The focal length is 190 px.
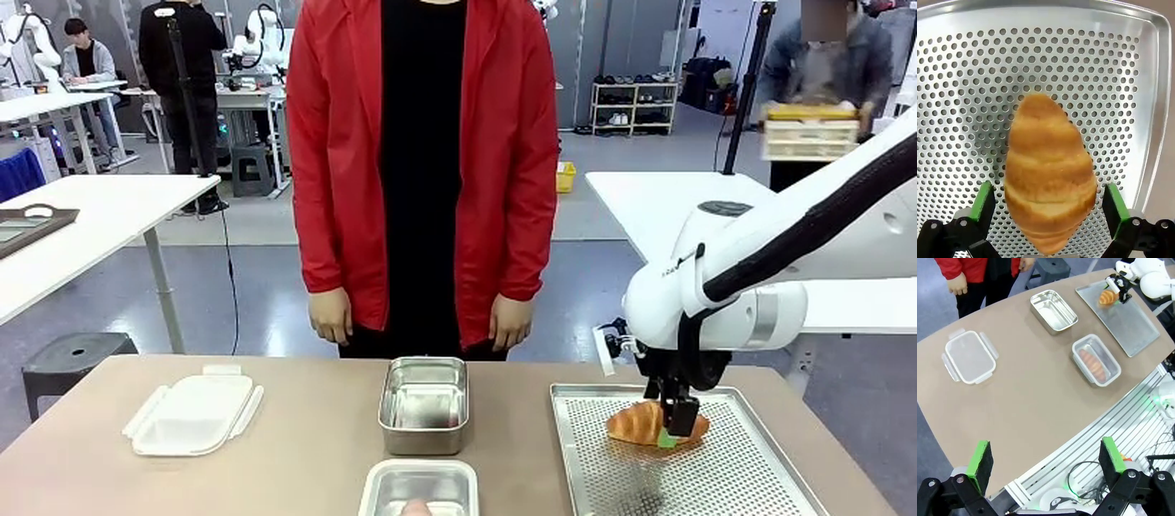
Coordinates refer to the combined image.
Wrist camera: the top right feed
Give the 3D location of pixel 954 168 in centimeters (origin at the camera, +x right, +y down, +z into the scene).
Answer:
(-7.8, 3.3, 15.1)

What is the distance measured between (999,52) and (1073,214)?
123mm

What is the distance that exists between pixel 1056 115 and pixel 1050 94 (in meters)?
0.03

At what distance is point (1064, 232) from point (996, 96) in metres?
0.11

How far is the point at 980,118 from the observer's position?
0.471 ft

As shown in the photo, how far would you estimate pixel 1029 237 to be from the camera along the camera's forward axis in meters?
0.14

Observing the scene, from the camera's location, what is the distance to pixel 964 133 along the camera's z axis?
0.14m

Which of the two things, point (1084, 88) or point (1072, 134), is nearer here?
point (1072, 134)

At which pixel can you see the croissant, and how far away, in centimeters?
[1048, 167], 11.5 centimeters

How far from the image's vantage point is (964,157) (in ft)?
0.49

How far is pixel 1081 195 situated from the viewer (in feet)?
0.39

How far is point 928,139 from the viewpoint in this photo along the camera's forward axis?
0.468ft

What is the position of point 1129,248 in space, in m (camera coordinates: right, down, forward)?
(0.038, 0.054, 0.071)

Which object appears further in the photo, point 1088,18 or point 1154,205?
point 1154,205

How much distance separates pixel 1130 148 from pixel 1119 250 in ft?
0.37

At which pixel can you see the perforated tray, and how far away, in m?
(940,81), 0.129 m

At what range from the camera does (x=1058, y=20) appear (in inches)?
4.98

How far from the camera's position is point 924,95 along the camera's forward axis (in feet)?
0.43

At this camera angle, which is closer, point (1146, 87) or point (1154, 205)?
point (1146, 87)
